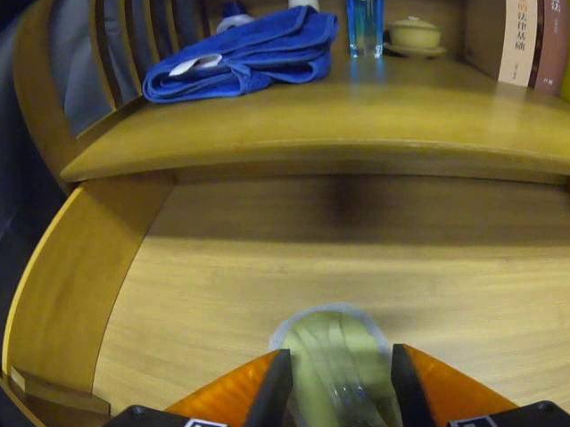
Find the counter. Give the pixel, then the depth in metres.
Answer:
(375,129), 0.158 metres

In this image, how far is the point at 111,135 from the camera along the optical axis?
0.869 ft

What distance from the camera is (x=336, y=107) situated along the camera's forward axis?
19.3 centimetres

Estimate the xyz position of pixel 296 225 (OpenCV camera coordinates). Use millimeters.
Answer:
(11, 13, 293)

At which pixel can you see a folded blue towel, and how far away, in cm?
(246, 58), 22.8 cm

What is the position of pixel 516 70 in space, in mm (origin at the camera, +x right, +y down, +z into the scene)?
(250, -204, 217)

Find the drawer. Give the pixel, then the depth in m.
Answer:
(375, 272), 0.234 m

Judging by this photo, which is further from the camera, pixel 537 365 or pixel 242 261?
pixel 242 261

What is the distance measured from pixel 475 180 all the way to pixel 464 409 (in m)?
0.304

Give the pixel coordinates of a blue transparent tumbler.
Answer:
(364,12)

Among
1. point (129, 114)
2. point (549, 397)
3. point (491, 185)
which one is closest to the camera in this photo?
point (549, 397)

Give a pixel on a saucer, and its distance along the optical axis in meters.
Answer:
(417, 53), 0.319 meters

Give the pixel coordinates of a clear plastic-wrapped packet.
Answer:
[340, 379]

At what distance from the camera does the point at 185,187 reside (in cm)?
38.2

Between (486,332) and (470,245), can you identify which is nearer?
(486,332)

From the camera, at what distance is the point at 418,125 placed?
0.516ft

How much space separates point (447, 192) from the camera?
0.284 meters

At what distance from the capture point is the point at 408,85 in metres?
0.225

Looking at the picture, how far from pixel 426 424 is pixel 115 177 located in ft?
1.107

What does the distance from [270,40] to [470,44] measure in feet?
1.045

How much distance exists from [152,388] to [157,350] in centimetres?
4.1

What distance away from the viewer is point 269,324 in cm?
21.9

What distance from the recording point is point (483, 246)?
8.84 inches
